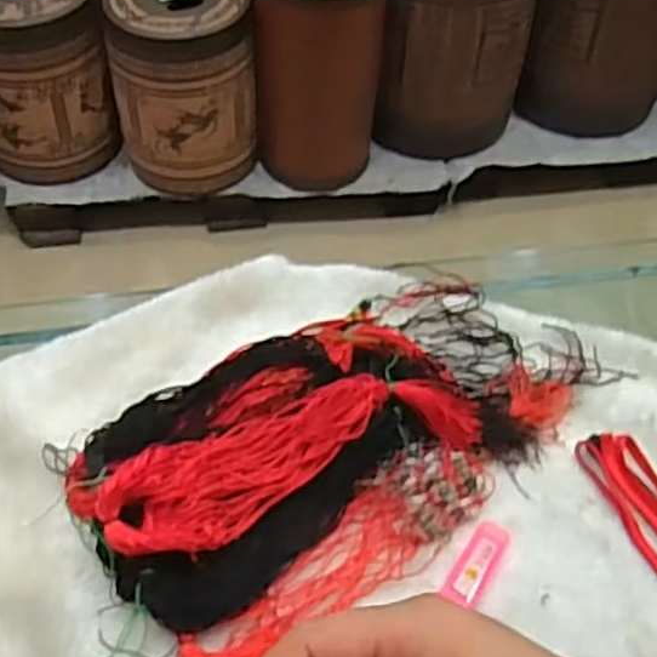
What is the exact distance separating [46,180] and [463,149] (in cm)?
94.7

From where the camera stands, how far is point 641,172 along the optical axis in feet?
6.68

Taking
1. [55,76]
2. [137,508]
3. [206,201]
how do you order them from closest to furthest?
[137,508], [55,76], [206,201]

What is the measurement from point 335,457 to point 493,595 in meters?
0.14

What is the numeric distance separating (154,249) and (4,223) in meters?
0.37

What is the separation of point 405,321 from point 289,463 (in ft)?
0.56

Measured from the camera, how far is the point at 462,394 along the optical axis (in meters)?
0.64

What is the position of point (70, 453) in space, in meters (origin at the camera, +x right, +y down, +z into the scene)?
(-0.180, 0.087, 0.604)

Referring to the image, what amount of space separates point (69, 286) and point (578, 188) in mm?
1229

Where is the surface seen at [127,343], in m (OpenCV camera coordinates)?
(-0.157, 0.011, 0.668)

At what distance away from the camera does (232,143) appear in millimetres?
1820

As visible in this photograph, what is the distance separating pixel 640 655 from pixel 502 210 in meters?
1.55

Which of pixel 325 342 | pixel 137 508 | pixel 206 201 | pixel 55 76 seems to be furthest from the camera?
pixel 206 201

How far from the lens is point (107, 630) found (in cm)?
53.9

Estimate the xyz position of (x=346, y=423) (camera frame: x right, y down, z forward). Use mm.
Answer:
(12, 65, 591)

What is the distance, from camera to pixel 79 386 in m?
0.64

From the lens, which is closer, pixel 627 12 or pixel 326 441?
pixel 326 441

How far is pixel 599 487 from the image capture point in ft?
2.02

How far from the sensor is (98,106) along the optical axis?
1.82m

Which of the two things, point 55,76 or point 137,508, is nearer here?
point 137,508

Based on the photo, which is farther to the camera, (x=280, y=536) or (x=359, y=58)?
(x=359, y=58)

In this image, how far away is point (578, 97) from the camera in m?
1.98

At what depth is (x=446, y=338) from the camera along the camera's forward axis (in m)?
0.69
